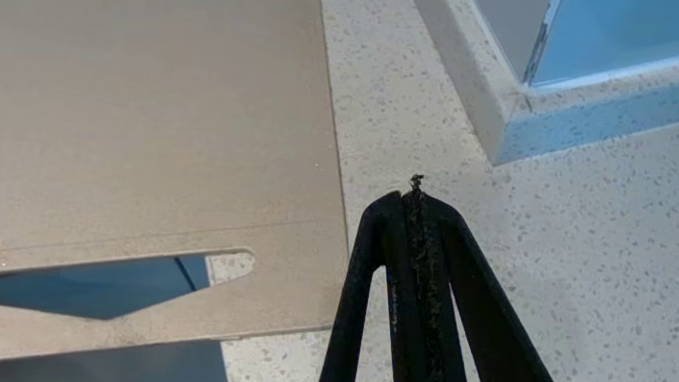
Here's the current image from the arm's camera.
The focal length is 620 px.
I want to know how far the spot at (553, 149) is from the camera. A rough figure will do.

367 millimeters

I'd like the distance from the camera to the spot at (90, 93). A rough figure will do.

394 millimeters

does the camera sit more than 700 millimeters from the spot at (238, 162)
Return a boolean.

False

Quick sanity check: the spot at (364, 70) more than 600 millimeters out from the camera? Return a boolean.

False

